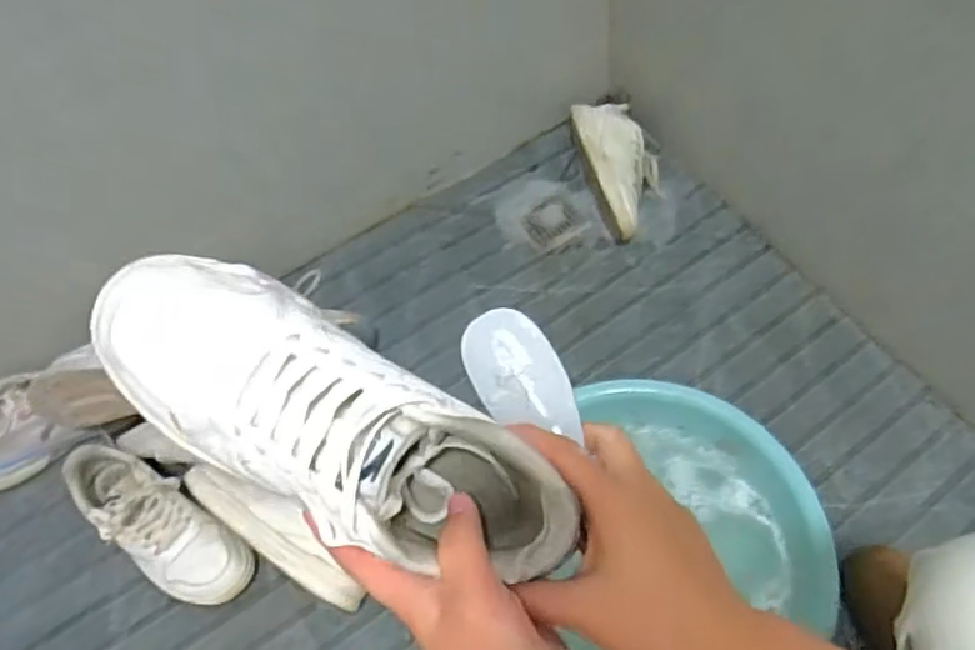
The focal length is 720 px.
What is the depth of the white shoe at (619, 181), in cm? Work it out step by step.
Edge pixels: (574, 104), (629, 241)
Real span across the view ≈ 22.2 cm
Span in the image = √((629 − 574)² + (241 − 104)²) = 148 px
Distance = focal length × real span ÷ span in the image = 720 × 22.2 ÷ 148 = 108.0 cm
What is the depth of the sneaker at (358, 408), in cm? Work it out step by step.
Edge pixels: (109, 278), (556, 568)
Real span across the view ≈ 25.5 cm
Span in the image = √((556 − 109)² + (568 − 278)²) = 533 px
Distance = focal length × real span ÷ span in the image = 720 × 25.5 ÷ 533 = 34.4 cm
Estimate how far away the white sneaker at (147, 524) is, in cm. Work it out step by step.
Edge pixels: (72, 450), (238, 596)
Real span across the view ≈ 25.3 cm
Span in the image = √((238 − 72)² + (596 − 450)²) = 221 px
Distance = focal length × real span ÷ span in the image = 720 × 25.3 ÷ 221 = 82.4 cm
